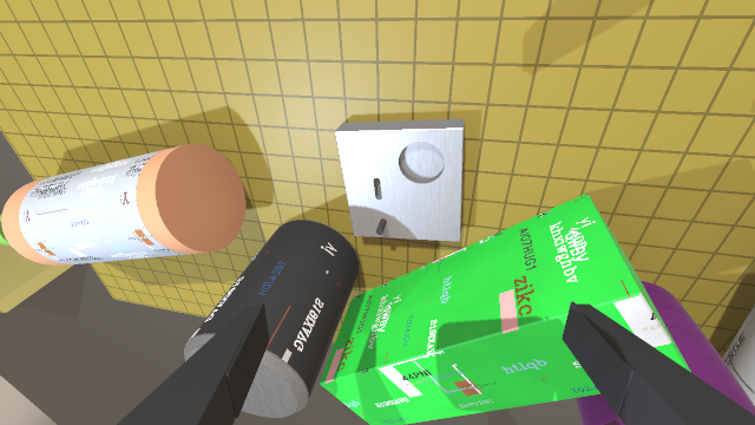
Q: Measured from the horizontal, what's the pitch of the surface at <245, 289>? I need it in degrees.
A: 90
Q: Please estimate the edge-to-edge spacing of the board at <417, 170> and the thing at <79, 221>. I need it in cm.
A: 8.2
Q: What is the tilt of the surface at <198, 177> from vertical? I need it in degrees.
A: 0
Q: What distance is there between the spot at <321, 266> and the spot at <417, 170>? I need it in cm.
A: 8.7
